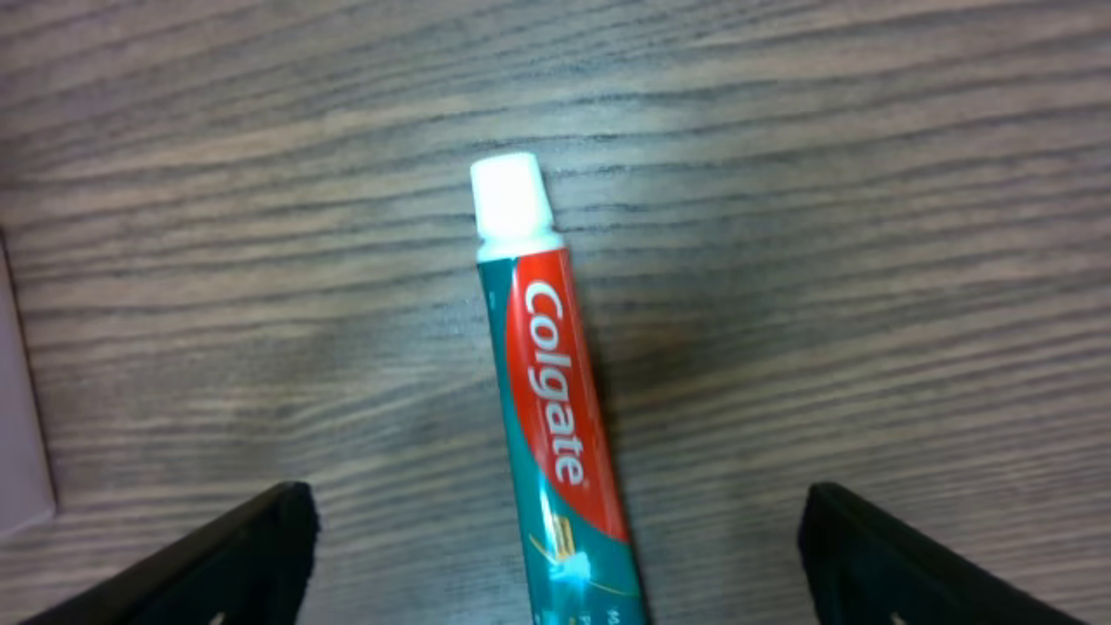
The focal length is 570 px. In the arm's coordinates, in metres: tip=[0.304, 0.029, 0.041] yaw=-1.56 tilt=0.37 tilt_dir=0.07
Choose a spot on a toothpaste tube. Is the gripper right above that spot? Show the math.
Toothpaste tube: at (580, 570)
Where the gripper would land: (554, 456)
Gap right in the image ≈ 0.007 m
Gap up in the image ≈ -0.026 m
Image right, in the arm's axes = (cos(yaw), sin(yaw)) = (cos(-1.56), sin(-1.56)) = (0.011, -1.000)
Image up, in the arm's axes = (-sin(yaw), cos(yaw)) = (1.000, 0.011)
Move = gap right × image right + gap up × image up = 0.007 × (0.011, -1.000) + (-0.026) × (1.000, 0.011) = (-0.026, -0.007) m
New position = tip + move = (0.304, 0.029) + (-0.026, -0.007) = (0.278, 0.022) m
Length of the move = √((-0.026)² + (-0.007)²) = 0.027 m
Lined up (within 0.02 m)? 0.027 ≥ 0.02, so no
